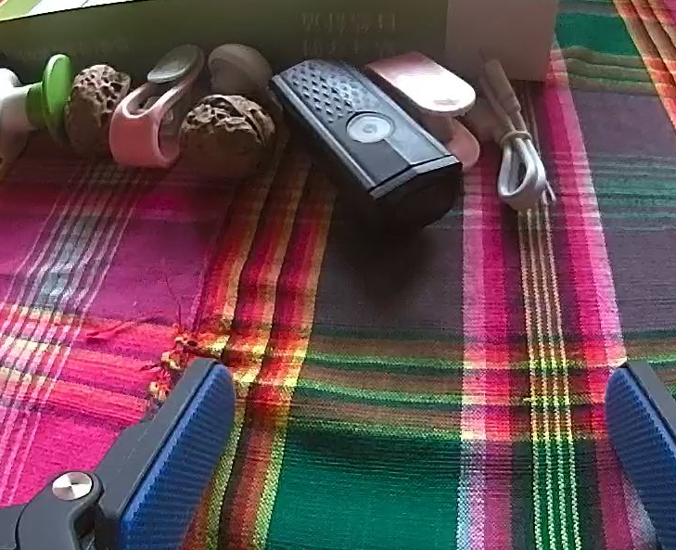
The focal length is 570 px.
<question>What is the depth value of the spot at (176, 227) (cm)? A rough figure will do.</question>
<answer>16cm</answer>
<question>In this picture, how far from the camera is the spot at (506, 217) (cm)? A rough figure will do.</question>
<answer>15cm</answer>
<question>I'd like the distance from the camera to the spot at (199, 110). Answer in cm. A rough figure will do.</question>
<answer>16cm</answer>
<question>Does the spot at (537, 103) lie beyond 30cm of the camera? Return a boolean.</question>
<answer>False</answer>
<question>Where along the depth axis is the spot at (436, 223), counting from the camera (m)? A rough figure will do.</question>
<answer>0.16m</answer>
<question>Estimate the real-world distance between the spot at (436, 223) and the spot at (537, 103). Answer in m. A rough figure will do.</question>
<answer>0.07m</answer>
